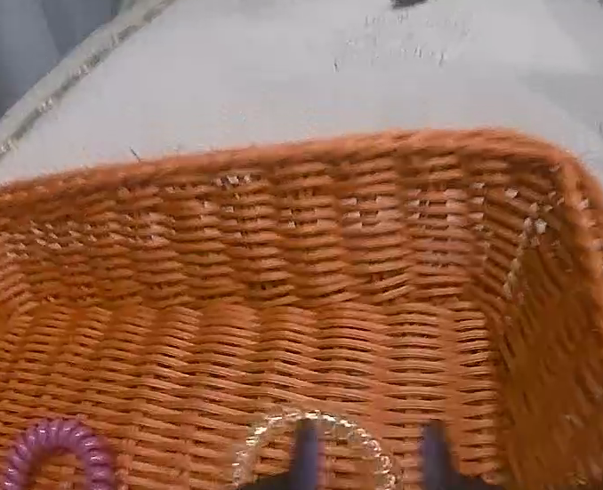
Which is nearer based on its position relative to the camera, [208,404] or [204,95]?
[208,404]

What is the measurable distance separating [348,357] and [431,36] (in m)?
0.357

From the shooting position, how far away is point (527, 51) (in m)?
0.410

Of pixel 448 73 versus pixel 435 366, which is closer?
pixel 435 366

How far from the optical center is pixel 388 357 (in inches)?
7.36

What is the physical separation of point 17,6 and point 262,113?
1.823ft

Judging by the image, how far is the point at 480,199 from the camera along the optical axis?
0.186 metres

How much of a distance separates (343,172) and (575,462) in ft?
0.405

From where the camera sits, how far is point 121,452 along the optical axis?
176 mm

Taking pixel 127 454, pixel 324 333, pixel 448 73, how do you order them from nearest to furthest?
pixel 127 454 < pixel 324 333 < pixel 448 73

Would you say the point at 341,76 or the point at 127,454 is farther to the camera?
the point at 341,76

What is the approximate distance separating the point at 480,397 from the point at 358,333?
5.1cm

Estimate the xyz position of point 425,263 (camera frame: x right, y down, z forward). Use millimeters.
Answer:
(46, 7, 202)

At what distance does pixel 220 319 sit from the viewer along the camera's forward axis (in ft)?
0.711

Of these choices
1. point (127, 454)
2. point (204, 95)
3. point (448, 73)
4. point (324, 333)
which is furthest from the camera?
point (204, 95)

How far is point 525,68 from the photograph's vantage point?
0.383 m

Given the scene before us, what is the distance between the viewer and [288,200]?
0.203 m

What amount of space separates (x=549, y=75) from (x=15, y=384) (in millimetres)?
396

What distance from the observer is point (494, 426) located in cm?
15.9

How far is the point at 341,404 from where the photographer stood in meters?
0.176

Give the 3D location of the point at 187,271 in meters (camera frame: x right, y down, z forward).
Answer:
(-0.048, 0.010, 0.225)

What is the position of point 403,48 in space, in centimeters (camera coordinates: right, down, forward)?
(8.0, -16.6, 43.2)

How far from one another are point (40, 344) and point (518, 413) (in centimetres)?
20.2
